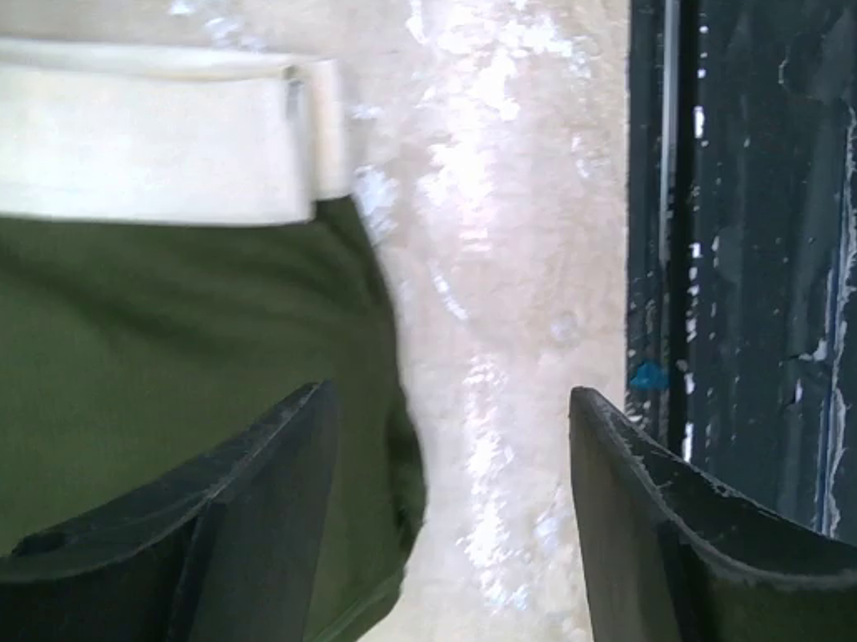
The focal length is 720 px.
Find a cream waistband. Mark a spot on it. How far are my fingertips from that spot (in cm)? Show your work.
Where the fingertips would meet: pixel (451, 400), depth ≈ 14.8 cm
Cream waistband: pixel (39, 128), depth ≈ 18.1 cm
Forward = object depth - fingertip depth = 18.1 - 14.8 = 3.3 cm
Right of the fingertips ≈ -10.7 cm
Down from the fingertips ≈ -6.3 cm
Total distance = sqrt(forward^2 + right^2 + down^2) = sqrt(3.3^2 + (-10.7)^2 + (-6.3)^2) = 12.8 cm
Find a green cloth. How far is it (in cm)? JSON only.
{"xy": [19, 360], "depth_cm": 18.6}
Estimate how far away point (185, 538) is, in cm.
7.4
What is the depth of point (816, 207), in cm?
25.8
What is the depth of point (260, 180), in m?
0.200
